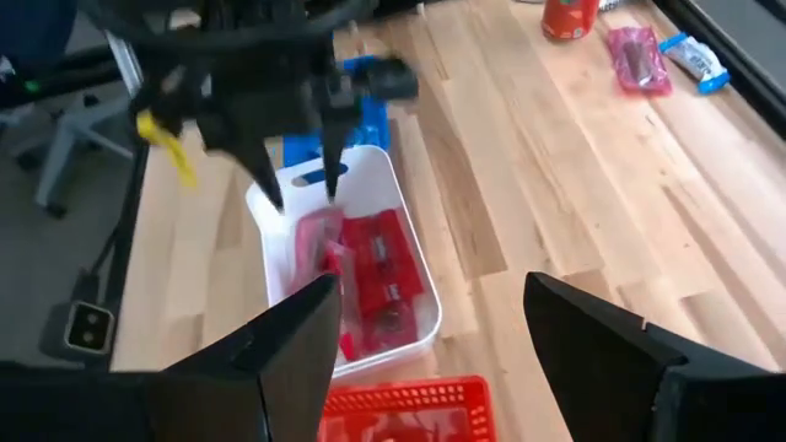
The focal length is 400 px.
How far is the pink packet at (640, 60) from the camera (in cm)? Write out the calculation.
Actual span ~ 5.8 cm
Opposite edges: (614, 69), (660, 55)
Span in pixels = sqrt((660 - 614)**2 + (69 - 55)**2) = 48 px
Distance = focal length * actual span / span in pixels = 400 * 5.8 / 48 = 48.3 cm
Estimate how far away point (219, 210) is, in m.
0.47
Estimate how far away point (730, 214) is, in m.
0.38
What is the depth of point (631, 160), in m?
0.43
